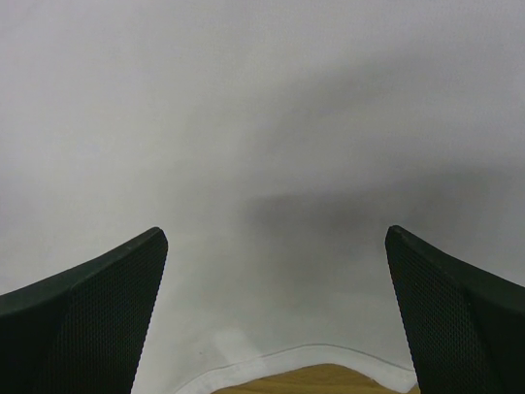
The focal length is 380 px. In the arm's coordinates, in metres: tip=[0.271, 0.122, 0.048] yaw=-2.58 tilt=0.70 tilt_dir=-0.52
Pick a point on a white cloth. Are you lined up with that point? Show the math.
White cloth: at (274, 106)
Spot straight below the gripper: (302, 209)
Gap right in the image ≈ -0.013 m
Gap up in the image ≈ 0.047 m
Image right, in the arm's axes = (cos(yaw), sin(yaw)) = (cos(-2.58), sin(-2.58)) = (-0.846, -0.533)
Image up, in the arm's axes = (-sin(yaw), cos(yaw)) = (0.533, -0.846)
Move = gap right × image right + gap up × image up = -0.013 × (-0.846, -0.533) + 0.047 × (0.533, -0.846) = (0.036, -0.033) m
New position = tip + move = (0.271, 0.122) + (0.036, -0.033) = (0.307, 0.089) m
Length of the move = √(0.036² + (-0.033)²) = 0.049 m
Lined up (within 0.02 m)? 0.049 ≥ 0.02, so no
